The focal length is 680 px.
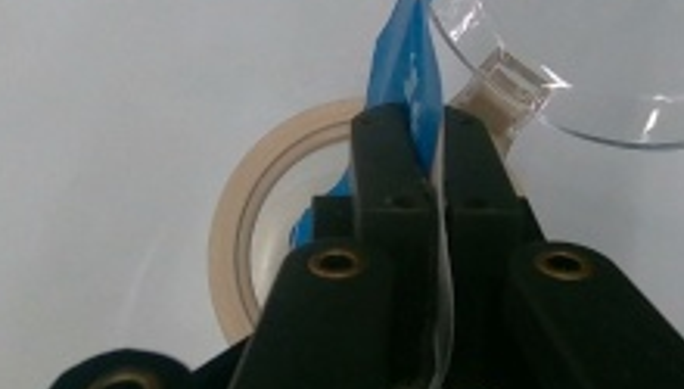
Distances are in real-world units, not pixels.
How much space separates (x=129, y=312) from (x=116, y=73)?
0.302 feet

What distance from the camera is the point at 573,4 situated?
28.7 cm

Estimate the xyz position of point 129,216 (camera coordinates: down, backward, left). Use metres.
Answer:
(0.008, -0.251, 0.078)

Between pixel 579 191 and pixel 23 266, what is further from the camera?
pixel 579 191

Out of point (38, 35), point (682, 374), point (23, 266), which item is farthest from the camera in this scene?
point (38, 35)

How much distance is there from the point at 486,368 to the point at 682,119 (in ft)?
0.255

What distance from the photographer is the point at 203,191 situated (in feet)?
0.837

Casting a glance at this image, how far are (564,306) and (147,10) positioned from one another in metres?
0.239

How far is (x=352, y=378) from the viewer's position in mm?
62

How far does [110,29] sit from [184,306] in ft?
0.371

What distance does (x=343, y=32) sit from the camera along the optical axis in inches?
10.83

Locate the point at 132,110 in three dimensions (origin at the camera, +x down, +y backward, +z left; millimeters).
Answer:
(-32, -260, 80)

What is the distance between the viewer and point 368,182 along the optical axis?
0.095 metres

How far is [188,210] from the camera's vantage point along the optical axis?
253 mm

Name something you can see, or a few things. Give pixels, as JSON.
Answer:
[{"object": "blue torn strip", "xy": [402, 63]}]

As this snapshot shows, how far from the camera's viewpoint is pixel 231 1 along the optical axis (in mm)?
274

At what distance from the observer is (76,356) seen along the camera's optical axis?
238 mm

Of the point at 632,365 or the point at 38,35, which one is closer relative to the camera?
the point at 632,365
